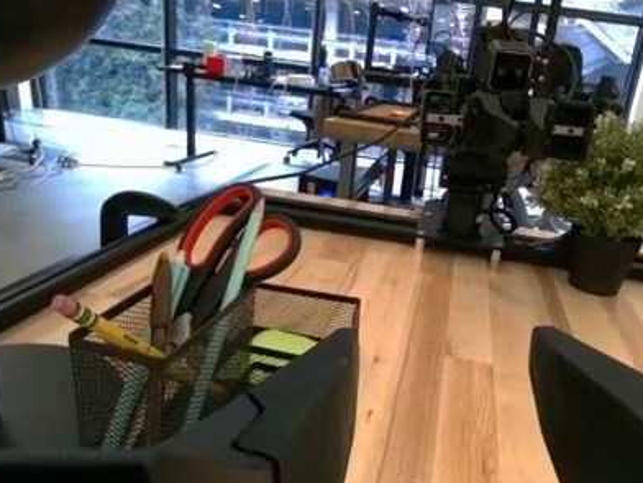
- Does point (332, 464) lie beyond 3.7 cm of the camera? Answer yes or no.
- yes
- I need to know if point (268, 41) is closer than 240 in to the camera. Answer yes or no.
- yes
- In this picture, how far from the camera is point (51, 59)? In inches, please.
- Depth: 10.6 in.
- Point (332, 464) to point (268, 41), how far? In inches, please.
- Estimated: 162.6 in.
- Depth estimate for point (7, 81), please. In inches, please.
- I'd estimate 10.5 in.
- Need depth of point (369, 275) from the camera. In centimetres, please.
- Point (369, 275) sits about 64.1 cm away.
